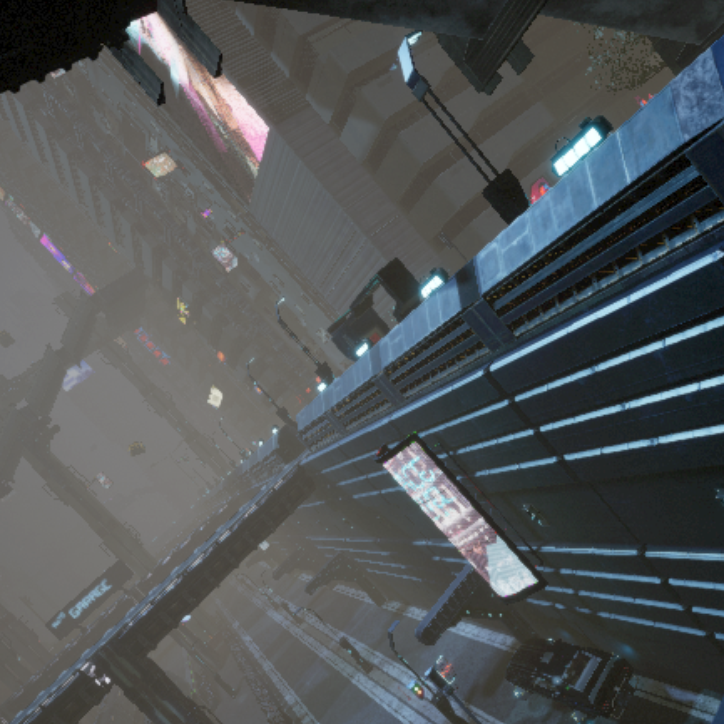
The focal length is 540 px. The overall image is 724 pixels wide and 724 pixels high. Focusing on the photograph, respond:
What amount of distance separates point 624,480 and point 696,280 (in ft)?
18.6

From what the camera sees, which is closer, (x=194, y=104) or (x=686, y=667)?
(x=686, y=667)

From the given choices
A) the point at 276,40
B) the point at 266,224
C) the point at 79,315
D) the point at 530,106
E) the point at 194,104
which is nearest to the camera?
the point at 276,40

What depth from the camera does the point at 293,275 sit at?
147 feet

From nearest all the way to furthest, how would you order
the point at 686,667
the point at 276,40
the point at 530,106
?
the point at 686,667, the point at 276,40, the point at 530,106

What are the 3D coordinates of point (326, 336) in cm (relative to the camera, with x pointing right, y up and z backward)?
(-301, 200, -4746)

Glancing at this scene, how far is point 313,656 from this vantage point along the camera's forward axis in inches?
1485

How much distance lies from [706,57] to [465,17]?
5.31 metres

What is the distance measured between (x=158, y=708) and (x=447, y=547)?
1721 cm

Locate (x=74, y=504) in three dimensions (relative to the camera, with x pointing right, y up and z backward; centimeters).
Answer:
(-3237, -1625, -6006)

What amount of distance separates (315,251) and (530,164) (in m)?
14.7

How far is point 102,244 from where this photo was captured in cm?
7980

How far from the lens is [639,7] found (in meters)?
13.0

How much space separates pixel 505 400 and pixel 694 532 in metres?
4.97

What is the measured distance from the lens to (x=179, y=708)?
81.0ft

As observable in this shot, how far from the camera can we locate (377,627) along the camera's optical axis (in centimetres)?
3408

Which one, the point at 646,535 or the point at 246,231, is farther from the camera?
the point at 246,231

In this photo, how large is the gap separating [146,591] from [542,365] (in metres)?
52.6

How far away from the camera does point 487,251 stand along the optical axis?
38.5 feet

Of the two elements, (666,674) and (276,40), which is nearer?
(666,674)

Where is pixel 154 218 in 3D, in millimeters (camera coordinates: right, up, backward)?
(-20840, 14229, -56225)

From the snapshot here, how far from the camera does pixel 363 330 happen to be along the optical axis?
899 inches

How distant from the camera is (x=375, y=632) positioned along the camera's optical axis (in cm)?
3364
